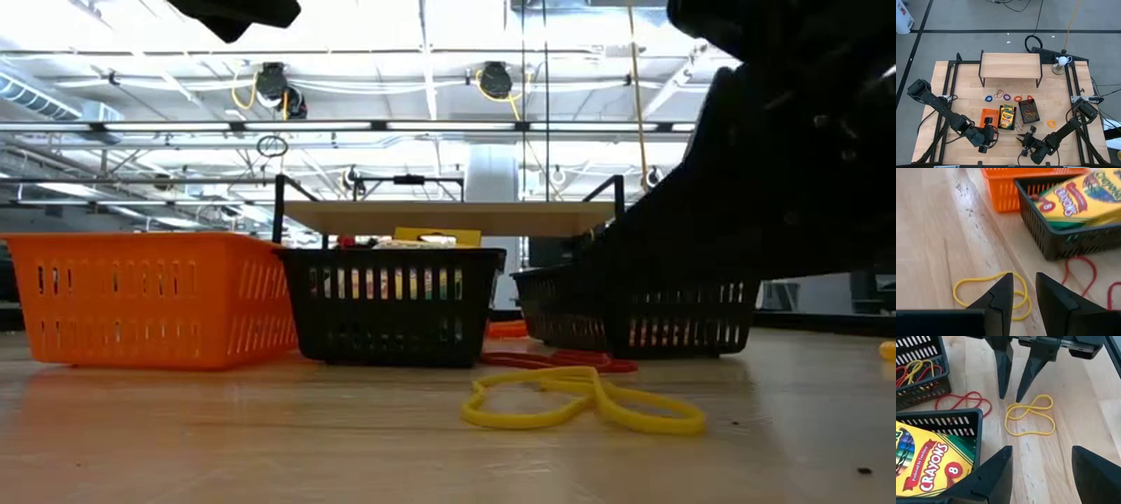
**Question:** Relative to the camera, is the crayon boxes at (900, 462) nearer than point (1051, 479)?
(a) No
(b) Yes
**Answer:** b

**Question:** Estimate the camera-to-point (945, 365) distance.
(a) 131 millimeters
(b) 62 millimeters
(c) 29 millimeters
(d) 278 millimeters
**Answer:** d

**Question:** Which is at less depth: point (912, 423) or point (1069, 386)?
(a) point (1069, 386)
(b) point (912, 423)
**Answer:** b

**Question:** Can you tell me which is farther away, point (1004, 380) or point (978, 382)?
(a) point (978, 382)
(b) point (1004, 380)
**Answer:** a

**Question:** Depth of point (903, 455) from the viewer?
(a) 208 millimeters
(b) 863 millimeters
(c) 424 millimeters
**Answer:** a

